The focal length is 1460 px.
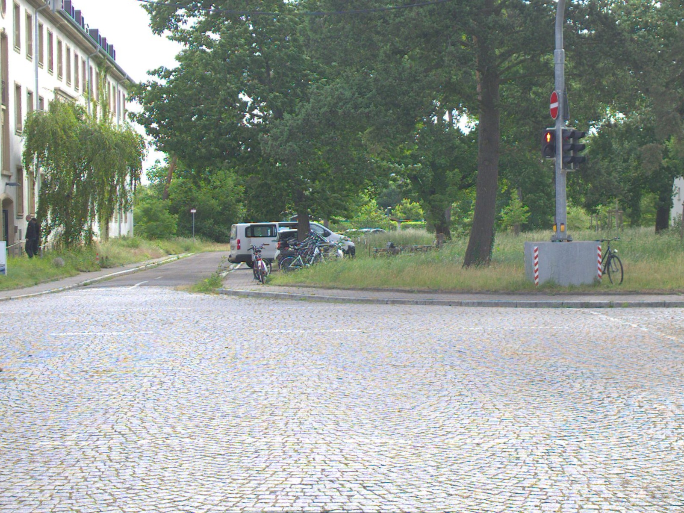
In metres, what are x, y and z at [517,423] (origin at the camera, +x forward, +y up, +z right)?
(11.25, -1.27, 1.35)

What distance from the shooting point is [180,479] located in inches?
339

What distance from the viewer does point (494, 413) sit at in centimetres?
1185

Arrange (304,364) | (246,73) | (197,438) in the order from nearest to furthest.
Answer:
(197,438), (304,364), (246,73)

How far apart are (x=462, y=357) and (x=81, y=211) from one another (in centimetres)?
4693

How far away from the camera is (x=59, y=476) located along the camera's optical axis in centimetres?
884

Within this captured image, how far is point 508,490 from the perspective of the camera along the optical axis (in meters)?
8.43

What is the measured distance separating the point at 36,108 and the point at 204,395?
5169 cm

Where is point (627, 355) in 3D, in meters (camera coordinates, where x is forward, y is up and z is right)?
(17.29, -1.15, 3.36)

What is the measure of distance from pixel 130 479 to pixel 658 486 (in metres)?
3.11

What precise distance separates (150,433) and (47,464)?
1.27 meters

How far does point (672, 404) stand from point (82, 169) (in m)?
51.0

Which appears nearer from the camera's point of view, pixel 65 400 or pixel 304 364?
pixel 65 400

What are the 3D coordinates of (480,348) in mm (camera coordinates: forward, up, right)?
(18158, -1128, 1710)

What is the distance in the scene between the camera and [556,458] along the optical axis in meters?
9.59

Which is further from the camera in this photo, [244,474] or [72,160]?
[72,160]

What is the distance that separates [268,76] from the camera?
5322cm

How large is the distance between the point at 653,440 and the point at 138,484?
155 inches

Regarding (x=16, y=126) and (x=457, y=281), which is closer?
(x=457, y=281)

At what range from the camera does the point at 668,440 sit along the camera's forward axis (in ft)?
34.5

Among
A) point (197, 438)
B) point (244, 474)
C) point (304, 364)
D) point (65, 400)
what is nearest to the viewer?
point (244, 474)

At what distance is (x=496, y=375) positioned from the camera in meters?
14.8

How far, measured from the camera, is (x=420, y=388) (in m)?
13.5
